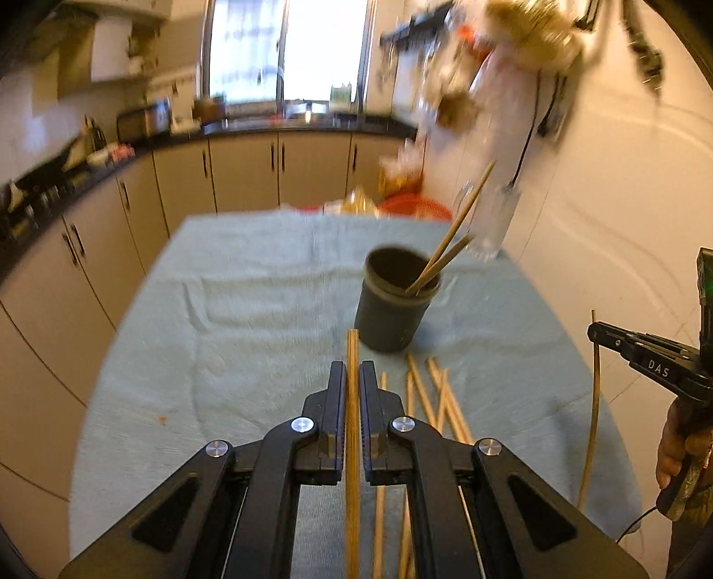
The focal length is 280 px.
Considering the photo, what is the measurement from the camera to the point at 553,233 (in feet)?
1.730

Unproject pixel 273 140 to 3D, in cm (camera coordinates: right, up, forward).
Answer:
(-40.7, 73.6, 118.8)

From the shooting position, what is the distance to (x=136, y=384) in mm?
226

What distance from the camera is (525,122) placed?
1.698 feet

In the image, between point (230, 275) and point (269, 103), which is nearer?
point (230, 275)

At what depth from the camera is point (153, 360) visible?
25.5cm

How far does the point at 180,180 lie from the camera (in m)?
1.193

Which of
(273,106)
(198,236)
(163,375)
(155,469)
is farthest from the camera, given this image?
(273,106)

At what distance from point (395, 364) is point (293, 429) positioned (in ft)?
0.798

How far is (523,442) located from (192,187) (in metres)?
1.641

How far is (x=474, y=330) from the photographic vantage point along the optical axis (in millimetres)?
358

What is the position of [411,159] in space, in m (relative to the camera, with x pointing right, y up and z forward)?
(0.246, 0.583, 1.132)

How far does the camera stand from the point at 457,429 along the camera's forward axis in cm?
24.4

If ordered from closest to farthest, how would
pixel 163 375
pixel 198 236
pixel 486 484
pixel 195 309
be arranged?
pixel 486 484 < pixel 163 375 < pixel 195 309 < pixel 198 236

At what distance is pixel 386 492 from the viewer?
19.3 centimetres

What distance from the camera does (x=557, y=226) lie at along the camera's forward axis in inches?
20.16

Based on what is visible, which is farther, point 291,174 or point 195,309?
point 291,174

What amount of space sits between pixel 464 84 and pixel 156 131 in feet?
4.762

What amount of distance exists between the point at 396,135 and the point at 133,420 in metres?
1.477

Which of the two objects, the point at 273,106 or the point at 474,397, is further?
the point at 273,106

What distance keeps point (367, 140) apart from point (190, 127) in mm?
963

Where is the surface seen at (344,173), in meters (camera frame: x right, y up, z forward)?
(-0.059, 0.605, 1.365)

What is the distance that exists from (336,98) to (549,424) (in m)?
1.960
